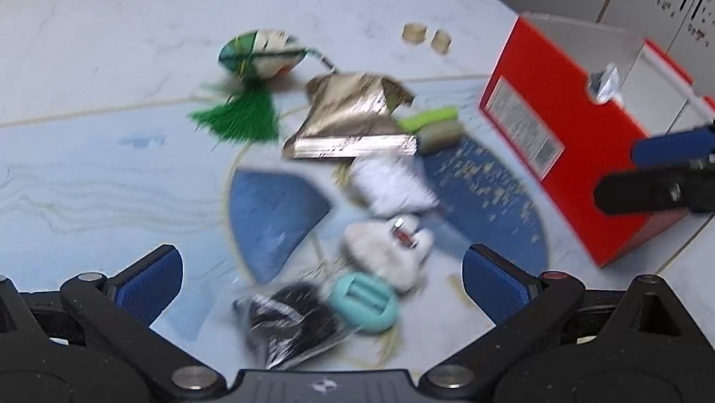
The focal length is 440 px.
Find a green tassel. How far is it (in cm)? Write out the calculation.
Pixel: (248, 117)
Edges: (193, 112), (276, 112)
Apparent size = 276 − 193 = 83 px
Physical size ≈ 6.9 cm
Depth = focal length × physical size ÷ apparent size = 440 × 6.9 ÷ 83 = 36.6 cm
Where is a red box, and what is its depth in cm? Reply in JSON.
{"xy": [572, 138], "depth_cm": 31.9}
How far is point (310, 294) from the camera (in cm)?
21.7
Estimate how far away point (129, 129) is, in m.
0.32
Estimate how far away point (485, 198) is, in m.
0.33
